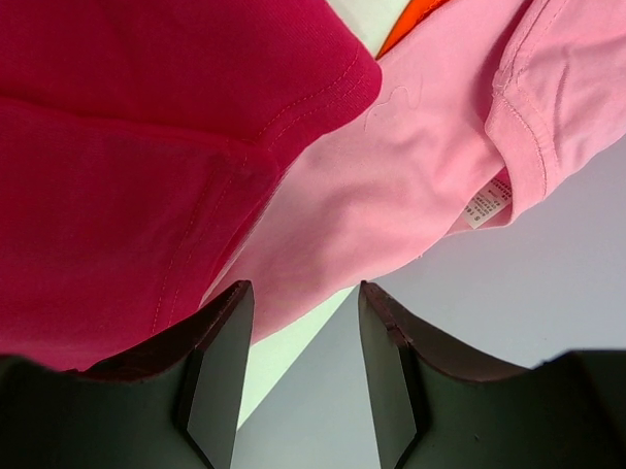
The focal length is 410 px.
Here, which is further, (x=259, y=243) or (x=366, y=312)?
(x=259, y=243)

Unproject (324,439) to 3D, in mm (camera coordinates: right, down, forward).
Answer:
(12, 223, 441)

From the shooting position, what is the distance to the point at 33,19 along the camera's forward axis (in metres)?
0.084

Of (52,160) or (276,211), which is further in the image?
(276,211)

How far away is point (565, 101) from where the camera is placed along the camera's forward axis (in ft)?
0.620

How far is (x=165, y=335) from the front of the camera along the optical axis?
0.092 metres

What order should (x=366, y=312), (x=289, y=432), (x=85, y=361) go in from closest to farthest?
(x=366, y=312) → (x=85, y=361) → (x=289, y=432)

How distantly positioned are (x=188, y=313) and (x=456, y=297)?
267 mm

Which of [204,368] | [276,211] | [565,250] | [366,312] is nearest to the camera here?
[204,368]

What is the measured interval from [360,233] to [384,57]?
0.079 metres

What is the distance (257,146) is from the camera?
5.50 inches

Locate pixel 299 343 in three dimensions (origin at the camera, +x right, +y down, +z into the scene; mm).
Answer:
(-12, 95, 355)

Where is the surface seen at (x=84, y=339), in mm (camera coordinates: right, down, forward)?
(-83, 38, 144)

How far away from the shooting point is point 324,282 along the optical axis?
0.190 m

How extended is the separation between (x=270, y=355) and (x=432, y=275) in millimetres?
166

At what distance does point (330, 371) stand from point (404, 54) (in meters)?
0.352

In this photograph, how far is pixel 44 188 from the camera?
10.5 cm

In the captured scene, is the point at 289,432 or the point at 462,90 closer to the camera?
the point at 462,90

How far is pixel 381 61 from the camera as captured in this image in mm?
163

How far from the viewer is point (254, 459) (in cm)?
49.5

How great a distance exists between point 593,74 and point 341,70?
128 millimetres

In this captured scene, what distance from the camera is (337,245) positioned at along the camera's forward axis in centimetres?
19.2

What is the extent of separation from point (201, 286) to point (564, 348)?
0.297 m
